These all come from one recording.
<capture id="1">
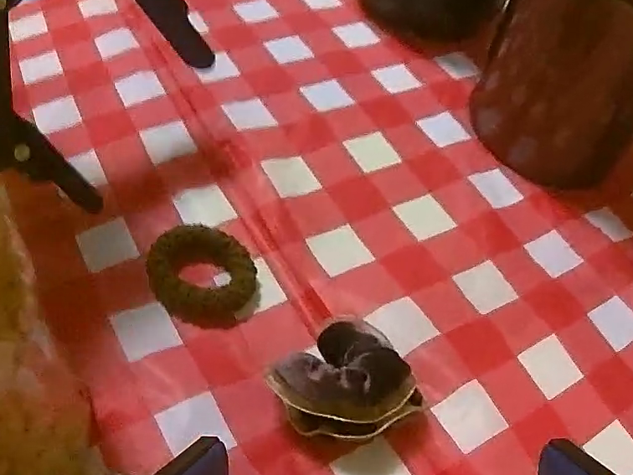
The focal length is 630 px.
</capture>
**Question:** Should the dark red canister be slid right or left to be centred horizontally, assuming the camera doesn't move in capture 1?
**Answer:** left

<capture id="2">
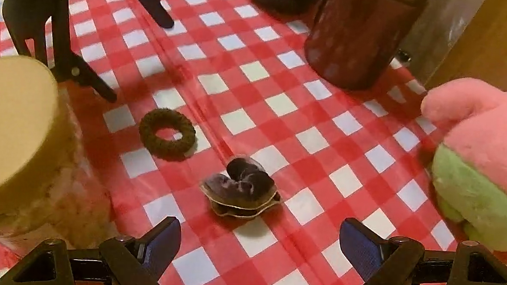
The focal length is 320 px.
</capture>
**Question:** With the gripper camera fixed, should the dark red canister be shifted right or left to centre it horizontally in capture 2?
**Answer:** left

